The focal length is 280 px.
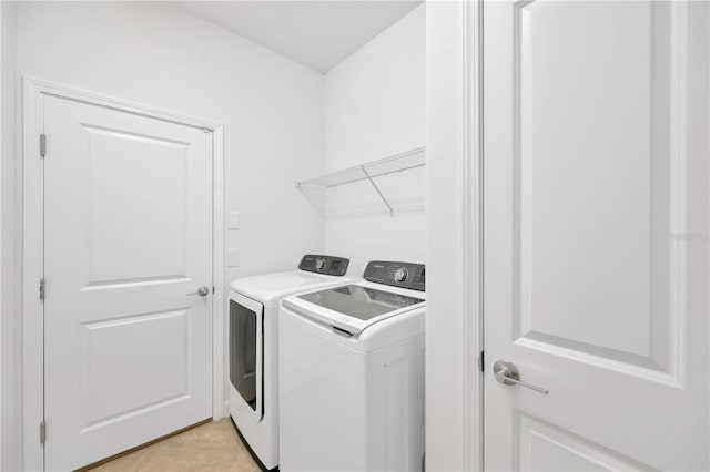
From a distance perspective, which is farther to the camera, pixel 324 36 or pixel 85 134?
pixel 324 36

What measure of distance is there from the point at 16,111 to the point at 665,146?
2606 millimetres

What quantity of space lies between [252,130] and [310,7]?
3.12ft

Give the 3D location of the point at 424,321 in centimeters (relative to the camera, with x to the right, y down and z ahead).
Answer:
(30, 37, 119)

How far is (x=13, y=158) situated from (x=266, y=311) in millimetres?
1496

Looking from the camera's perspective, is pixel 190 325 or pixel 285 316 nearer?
pixel 285 316

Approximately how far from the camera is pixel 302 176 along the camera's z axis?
2559 millimetres

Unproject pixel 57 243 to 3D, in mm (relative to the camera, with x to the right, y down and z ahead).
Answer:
(-1642, 40, 1530)

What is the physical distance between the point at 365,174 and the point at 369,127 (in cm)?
43

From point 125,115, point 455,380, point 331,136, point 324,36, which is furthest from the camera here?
point 331,136

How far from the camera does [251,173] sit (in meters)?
2.25

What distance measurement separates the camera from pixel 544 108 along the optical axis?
2.58 ft

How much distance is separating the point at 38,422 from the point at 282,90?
267 centimetres

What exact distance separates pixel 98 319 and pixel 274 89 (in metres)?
2.08

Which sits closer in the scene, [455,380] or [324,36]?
[455,380]

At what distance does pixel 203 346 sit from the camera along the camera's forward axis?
1.99 meters

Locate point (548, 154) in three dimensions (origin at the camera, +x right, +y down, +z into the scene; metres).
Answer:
(0.54, -0.23, 0.78)

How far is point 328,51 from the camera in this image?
2.36 metres

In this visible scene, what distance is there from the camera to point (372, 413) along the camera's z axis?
97cm

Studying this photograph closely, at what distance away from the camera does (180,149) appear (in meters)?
1.92

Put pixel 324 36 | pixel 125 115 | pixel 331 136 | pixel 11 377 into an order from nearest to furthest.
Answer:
pixel 11 377 < pixel 125 115 < pixel 324 36 < pixel 331 136

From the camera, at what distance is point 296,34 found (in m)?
2.16

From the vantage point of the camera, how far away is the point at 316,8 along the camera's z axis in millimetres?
1895
